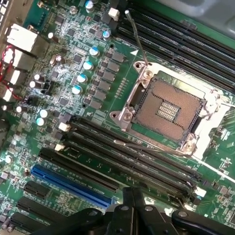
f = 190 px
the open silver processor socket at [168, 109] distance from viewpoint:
0.199 m
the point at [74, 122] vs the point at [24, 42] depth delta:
0.033 m
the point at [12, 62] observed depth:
0.171 m
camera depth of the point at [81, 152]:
0.198 m
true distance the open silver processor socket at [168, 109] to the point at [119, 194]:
0.105 m
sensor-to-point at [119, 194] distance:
0.209 m
